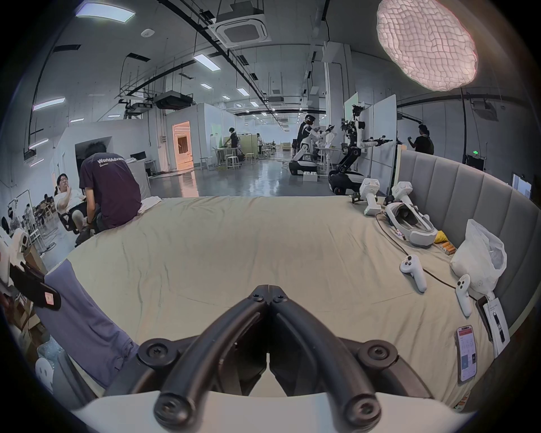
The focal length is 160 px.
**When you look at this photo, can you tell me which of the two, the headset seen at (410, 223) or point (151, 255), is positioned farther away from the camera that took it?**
The headset seen at (410, 223).

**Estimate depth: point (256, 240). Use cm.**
56.5 cm.

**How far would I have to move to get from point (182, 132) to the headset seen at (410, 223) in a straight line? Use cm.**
833.9 cm.

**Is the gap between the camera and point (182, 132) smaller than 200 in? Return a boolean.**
False

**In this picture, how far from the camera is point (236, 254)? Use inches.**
19.3 in.

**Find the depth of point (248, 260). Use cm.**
46.7 cm.

